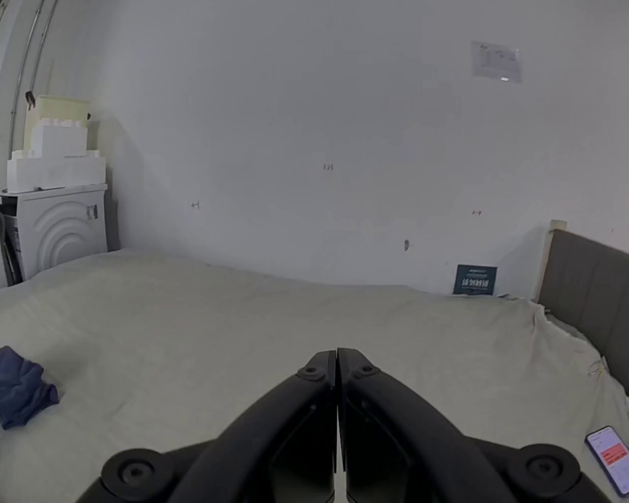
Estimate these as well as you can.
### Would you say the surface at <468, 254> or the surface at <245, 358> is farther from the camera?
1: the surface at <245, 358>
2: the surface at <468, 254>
2

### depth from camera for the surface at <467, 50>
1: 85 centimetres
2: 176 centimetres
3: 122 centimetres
1

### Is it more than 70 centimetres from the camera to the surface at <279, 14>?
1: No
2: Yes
2

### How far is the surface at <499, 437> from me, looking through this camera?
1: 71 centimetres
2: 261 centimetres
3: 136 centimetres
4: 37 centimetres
4

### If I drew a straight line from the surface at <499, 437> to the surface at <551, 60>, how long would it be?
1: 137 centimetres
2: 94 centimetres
1

